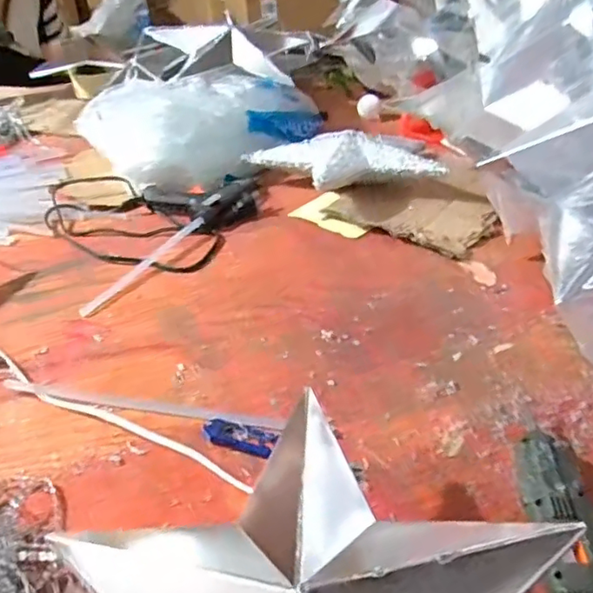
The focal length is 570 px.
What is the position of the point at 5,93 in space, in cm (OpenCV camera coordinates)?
(-53.2, -37.1, 105.0)

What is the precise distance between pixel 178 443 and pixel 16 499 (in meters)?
0.11

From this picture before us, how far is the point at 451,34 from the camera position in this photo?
2.059 ft

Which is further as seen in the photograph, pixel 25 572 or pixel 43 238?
pixel 43 238

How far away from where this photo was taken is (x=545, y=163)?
0.41m

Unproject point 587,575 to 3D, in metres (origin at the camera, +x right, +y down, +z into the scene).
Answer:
(0.157, 0.150, 0.310)

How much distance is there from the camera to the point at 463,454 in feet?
1.32

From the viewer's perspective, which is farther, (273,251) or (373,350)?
(273,251)

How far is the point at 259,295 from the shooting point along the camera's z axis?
1.822 feet

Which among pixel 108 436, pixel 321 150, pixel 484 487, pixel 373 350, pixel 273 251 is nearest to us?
pixel 484 487

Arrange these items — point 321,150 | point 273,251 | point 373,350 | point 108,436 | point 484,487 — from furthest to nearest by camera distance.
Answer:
point 321,150 > point 273,251 > point 373,350 > point 108,436 > point 484,487

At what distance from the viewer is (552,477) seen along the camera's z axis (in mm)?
351

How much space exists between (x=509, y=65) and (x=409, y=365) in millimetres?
275

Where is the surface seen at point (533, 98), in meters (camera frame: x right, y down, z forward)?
(0.192, -0.160, 0.465)

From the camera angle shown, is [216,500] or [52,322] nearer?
[216,500]

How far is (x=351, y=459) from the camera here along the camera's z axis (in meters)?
0.40

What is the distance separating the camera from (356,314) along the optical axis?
53.0 cm

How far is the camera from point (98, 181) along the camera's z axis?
0.75 meters

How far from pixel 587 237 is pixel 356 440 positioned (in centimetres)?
21.4

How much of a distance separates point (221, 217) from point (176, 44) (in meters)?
0.38

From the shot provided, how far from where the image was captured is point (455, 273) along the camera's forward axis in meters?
0.57

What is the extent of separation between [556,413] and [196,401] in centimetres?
27.4

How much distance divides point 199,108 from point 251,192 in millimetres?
147
